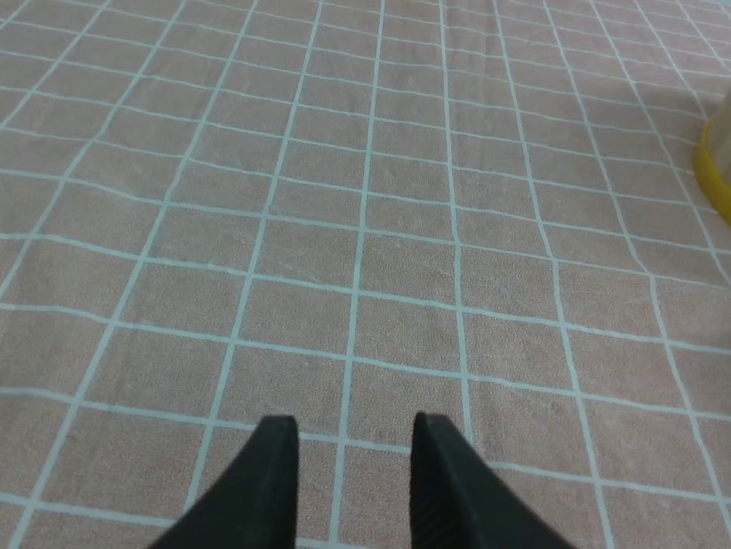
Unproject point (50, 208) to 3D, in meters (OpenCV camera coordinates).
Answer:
(-0.146, -0.031, 0.314)

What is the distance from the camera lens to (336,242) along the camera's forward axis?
333mm

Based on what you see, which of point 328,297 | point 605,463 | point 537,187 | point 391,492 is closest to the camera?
point 391,492

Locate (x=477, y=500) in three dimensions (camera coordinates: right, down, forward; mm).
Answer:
(14, 28, 87)

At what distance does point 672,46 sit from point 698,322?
34.4cm

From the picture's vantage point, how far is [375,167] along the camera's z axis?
1.266 feet

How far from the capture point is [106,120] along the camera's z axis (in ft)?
1.222

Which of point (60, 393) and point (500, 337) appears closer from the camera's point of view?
point (60, 393)

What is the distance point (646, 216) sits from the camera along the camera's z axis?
39.6 cm

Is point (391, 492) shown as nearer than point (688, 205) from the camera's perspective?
Yes

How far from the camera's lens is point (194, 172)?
1.159 ft

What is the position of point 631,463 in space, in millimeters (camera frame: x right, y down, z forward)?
(102, 73, 271)

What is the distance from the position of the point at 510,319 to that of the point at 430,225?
0.069m

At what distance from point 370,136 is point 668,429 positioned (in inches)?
8.79

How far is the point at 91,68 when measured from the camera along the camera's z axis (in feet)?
1.344

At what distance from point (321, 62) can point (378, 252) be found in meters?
0.191

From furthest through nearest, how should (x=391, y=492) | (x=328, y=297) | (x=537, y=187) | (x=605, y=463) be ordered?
(x=537, y=187) → (x=328, y=297) → (x=605, y=463) → (x=391, y=492)

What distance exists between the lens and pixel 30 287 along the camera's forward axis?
0.910ft

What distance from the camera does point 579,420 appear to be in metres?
0.281

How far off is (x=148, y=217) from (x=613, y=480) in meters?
0.229

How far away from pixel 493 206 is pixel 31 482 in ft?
0.857

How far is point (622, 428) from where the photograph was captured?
0.926 ft

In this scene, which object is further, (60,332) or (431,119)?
(431,119)
